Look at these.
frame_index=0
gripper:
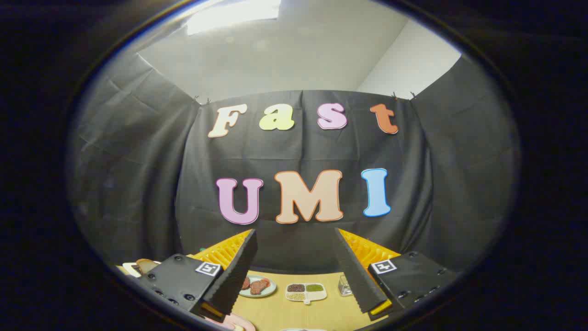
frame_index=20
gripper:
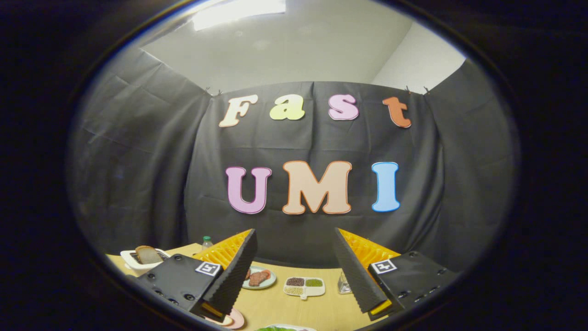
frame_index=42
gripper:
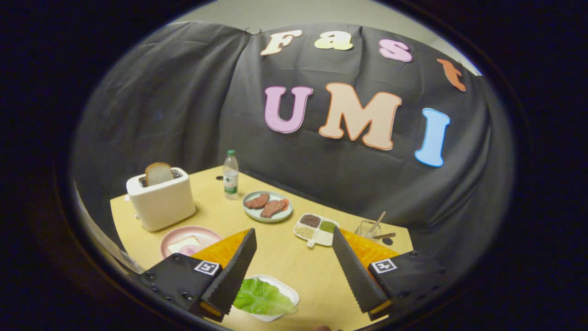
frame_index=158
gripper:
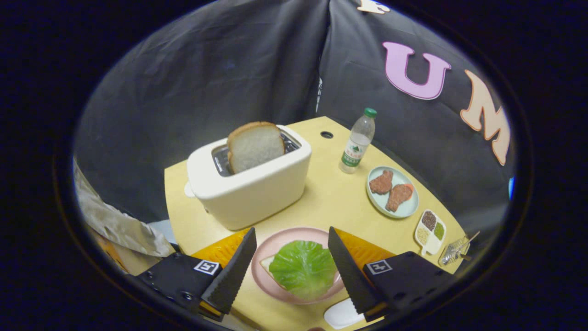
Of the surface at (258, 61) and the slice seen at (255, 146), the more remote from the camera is the surface at (258, 61).
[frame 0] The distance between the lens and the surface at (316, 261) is 0.69 m.
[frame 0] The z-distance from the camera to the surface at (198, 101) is 1.23 m.
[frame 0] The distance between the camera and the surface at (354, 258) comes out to 0.08 m.
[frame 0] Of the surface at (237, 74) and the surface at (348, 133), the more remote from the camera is the surface at (237, 74).
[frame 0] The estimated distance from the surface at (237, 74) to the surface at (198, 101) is 1.08 m.
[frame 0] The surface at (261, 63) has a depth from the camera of 1.71 m.
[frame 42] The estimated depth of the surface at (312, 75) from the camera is 0.64 m.
